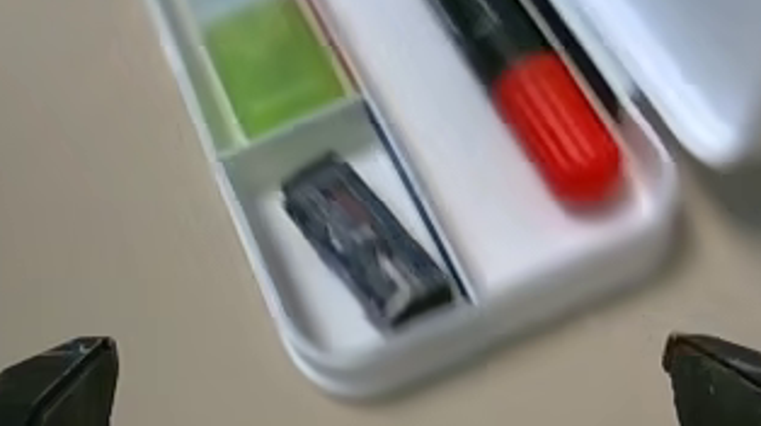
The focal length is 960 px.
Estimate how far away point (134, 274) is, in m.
0.22
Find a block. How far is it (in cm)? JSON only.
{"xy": [372, 240], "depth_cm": 19.9}
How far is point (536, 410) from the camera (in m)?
0.19
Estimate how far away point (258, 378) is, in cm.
20.3
